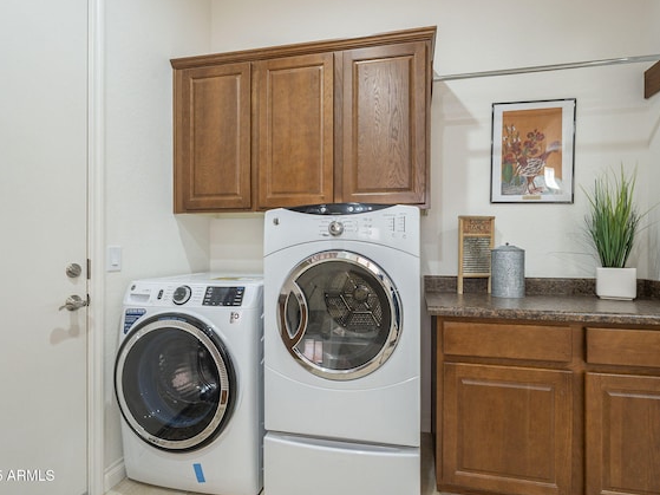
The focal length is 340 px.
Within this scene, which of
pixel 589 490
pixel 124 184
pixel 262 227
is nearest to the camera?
pixel 589 490

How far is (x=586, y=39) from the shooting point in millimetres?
1936

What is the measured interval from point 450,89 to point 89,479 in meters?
2.84

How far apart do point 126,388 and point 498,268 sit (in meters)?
1.94

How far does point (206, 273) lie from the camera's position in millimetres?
2340

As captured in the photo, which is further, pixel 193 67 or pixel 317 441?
pixel 193 67

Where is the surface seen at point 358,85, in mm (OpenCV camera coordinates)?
(155, -862, 1806)

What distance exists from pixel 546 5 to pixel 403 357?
223 centimetres

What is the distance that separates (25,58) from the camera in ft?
4.55

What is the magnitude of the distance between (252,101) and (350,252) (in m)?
1.13

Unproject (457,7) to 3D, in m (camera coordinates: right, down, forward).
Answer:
(0.81, -1.51, 2.10)

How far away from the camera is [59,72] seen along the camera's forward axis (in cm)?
151

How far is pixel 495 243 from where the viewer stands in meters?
2.07

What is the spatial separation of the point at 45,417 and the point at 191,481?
68 centimetres

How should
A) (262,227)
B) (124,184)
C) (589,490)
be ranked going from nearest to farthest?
1. (589,490)
2. (124,184)
3. (262,227)

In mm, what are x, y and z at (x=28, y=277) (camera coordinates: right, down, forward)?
(-1189, 117, 1415)

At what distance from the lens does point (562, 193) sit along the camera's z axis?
6.45ft

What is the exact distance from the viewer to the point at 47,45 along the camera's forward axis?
146 cm

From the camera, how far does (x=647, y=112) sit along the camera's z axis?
1861 mm

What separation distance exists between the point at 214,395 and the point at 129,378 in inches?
16.6

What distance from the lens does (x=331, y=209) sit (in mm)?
1542

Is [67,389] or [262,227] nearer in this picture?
[67,389]

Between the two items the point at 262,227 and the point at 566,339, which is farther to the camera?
the point at 262,227
